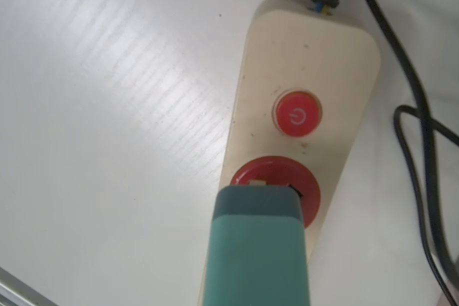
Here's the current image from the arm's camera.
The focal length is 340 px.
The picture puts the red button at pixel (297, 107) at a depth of 115 millimeters.
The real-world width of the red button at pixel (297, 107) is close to 16 millimeters.
